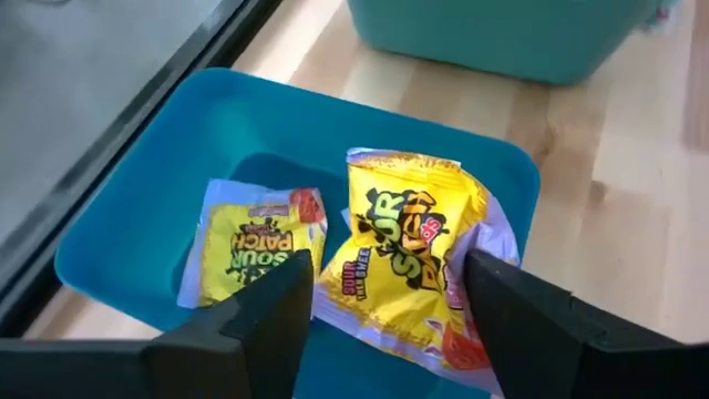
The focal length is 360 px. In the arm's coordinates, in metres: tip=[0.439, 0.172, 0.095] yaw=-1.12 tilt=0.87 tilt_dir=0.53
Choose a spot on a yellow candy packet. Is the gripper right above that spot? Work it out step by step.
Yellow candy packet: pixel (427, 214)
Where the gripper would land: (391, 275)
Error right in the picture ≈ 0.012 m
Error up in the picture ≈ 0.014 m
Picture right, in the arm's axes = (cos(yaw), sin(yaw)) = (cos(-1.12), sin(-1.12)) = (0.436, -0.900)
Picture up, in the arm's axes = (-sin(yaw), cos(yaw)) = (0.900, 0.436)
Move = error right * picture right + error up * picture up = 0.012 * (0.436, -0.900) + 0.014 * (0.900, 0.436) = (0.018, -0.005) m
New position = tip + move = (0.439, 0.172) + (0.018, -0.005) = (0.457, 0.167) m
Distance to move = sqrt(0.018^2 + (-0.005)^2) = 0.019 m
Lined up (within 0.02 m)? 0.019 < 0.02, so yes
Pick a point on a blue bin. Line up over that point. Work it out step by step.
Blue bin: pixel (545, 40)
Where the gripper would land: (391, 275)
Error right in the picture ≈ 0.098 m
Error up in the picture ≈ 0.149 m
Picture right, in the arm's axes = (cos(yaw), sin(yaw)) = (cos(-1.12), sin(-1.12)) = (0.436, -0.900)
Picture up, in the arm's axes = (-sin(yaw), cos(yaw)) = (0.900, 0.436)
Move = error right * picture right + error up * picture up = 0.098 * (0.436, -0.900) + 0.149 * (0.900, 0.436) = (0.177, -0.023) m
New position = tip + move = (0.439, 0.172) + (0.177, -0.023) = (0.616, 0.149) m
Distance to move = sqrt(0.177^2 + (-0.023)^2) = 0.178 m
Lined up before moving (within 0.02 m)? 0.178 >= 0.02, so no
